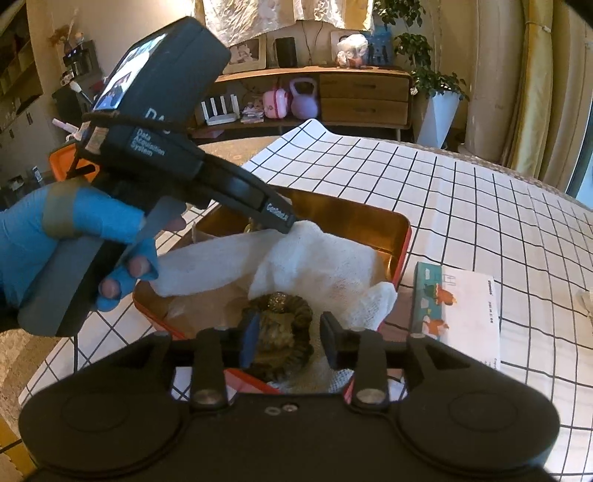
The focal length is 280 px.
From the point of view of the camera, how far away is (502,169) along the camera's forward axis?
403 mm

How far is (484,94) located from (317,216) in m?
1.535

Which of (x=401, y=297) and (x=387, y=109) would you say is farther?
(x=387, y=109)

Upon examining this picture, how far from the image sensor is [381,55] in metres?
1.321

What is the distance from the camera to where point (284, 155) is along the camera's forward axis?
471mm

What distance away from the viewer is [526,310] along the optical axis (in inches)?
8.10

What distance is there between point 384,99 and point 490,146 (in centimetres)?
69.3

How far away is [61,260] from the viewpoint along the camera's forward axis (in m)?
0.099

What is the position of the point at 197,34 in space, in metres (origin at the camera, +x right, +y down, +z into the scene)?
(-0.040, -0.094, 0.086)

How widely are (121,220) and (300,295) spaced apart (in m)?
0.118

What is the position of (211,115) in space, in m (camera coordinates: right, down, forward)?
(-0.563, -0.969, 1.714)

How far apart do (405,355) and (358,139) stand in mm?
503

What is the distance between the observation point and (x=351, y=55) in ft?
4.087

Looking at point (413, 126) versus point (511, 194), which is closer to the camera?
point (511, 194)

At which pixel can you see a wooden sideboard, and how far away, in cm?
(363,96), 131.7 cm

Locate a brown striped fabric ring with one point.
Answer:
(282, 334)

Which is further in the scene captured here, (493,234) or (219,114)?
(219,114)

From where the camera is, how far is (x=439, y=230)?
30.4 cm

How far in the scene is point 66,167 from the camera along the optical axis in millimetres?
395
